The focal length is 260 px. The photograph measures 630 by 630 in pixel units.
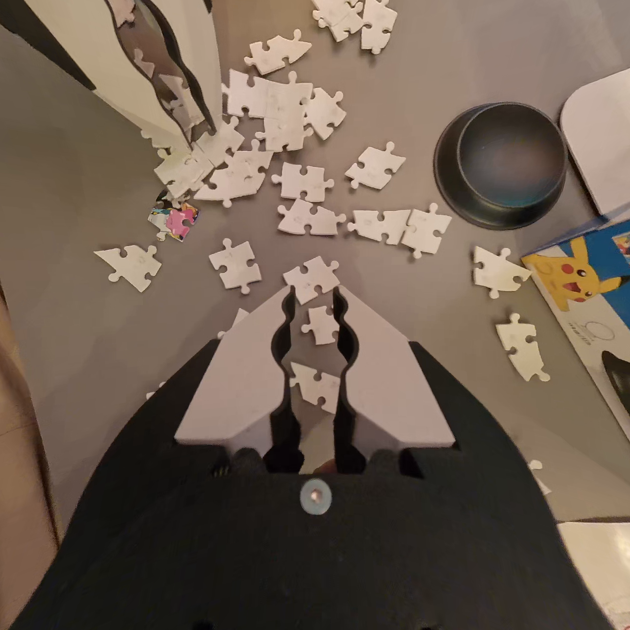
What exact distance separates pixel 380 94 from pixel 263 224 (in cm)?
12.7

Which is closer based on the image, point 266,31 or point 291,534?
point 291,534

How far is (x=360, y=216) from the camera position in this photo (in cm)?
17.9

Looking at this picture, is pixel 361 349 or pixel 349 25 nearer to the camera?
pixel 361 349

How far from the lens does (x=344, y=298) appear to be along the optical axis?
120mm

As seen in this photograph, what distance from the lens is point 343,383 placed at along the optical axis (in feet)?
0.257

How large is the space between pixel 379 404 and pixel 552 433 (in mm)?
182

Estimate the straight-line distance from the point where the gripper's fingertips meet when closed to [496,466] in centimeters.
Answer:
11.3

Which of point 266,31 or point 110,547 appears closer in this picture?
point 110,547

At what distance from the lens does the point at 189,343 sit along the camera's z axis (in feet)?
0.583

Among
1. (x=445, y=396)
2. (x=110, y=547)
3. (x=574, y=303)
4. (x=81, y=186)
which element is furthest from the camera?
(x=81, y=186)

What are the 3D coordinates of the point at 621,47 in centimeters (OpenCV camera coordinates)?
(22.3, -19.4, 19.2)

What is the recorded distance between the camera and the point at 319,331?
17.7cm

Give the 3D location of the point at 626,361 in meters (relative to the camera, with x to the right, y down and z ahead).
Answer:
(0.177, 0.026, 0.150)

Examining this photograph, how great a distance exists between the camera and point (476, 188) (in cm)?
17.3

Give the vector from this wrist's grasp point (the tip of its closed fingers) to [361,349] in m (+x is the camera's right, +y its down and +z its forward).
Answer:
(0.016, 0.027, -0.062)

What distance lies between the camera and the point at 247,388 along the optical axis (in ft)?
0.249

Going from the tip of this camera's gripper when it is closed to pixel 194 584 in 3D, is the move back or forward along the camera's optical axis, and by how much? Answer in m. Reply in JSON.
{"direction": "back", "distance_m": 0.113}

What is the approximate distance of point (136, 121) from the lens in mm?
147

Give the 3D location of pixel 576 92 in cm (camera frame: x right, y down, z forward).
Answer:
(18.4, -15.7, 18.6)

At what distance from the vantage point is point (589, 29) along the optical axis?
193 mm

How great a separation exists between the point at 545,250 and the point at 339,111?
164 mm

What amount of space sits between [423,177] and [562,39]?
147 mm

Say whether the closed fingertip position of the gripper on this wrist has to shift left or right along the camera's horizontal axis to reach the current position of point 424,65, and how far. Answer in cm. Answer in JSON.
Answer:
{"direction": "right", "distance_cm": 7.8}

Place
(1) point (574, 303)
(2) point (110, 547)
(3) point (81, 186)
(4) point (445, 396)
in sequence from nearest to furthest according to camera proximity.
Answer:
(2) point (110, 547) < (4) point (445, 396) < (1) point (574, 303) < (3) point (81, 186)

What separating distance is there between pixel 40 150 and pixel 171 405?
23.7 centimetres

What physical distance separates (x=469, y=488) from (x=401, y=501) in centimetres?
1.7
